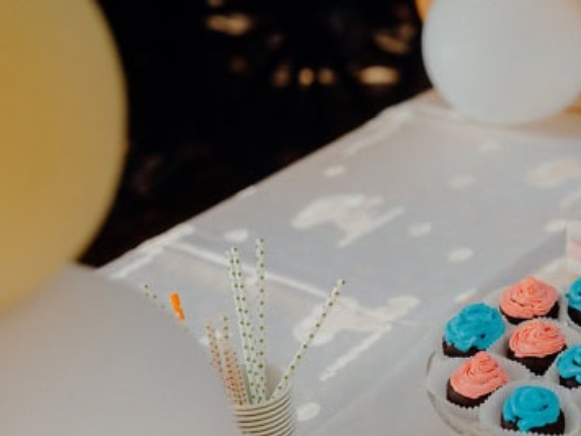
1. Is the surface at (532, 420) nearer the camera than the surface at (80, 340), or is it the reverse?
surface at (80, 340)
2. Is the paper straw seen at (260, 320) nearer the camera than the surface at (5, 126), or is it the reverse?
surface at (5, 126)
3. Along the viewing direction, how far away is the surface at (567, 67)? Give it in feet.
7.9
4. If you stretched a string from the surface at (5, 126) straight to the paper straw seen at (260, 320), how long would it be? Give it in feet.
1.9
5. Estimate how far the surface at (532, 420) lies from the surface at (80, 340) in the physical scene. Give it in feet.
1.7
